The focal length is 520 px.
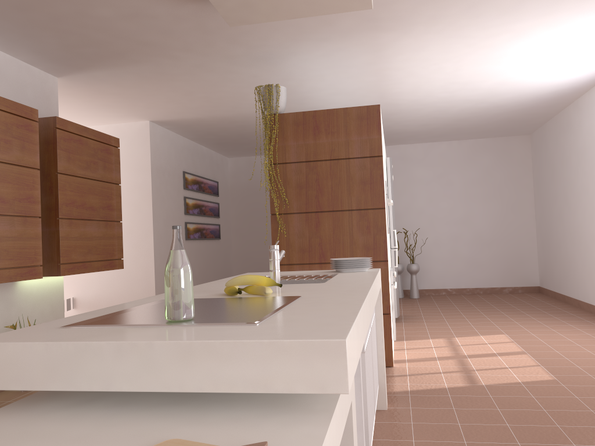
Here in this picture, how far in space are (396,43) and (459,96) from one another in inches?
75.9

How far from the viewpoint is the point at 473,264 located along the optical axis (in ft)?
27.2

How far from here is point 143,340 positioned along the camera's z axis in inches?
40.7

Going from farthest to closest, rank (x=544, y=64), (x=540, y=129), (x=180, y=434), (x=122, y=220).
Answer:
(x=540, y=129) > (x=122, y=220) > (x=544, y=64) > (x=180, y=434)

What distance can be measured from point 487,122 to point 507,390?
478cm

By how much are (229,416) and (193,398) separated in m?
0.16

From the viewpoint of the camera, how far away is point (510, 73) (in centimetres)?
495

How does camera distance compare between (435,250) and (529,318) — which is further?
(435,250)

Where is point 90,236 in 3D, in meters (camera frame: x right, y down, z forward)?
(-1.69, 0.11, 4.23)

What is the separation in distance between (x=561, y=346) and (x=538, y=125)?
4.20 meters

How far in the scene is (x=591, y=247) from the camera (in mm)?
5846

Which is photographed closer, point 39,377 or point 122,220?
point 39,377

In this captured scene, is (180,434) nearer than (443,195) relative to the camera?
Yes

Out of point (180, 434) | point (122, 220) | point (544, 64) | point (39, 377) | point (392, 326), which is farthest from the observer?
point (122, 220)

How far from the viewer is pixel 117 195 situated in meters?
4.67

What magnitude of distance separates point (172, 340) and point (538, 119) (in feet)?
23.6

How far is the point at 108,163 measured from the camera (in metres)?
4.54

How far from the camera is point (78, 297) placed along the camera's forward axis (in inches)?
247

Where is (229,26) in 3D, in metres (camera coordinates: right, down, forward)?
(-0.48, -1.37, 3.59)

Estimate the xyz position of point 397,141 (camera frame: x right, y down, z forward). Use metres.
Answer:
(1.60, -1.30, 8.23)

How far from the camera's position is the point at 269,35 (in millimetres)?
3783

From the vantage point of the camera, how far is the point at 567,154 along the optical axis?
6478 mm

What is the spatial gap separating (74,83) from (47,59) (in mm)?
625
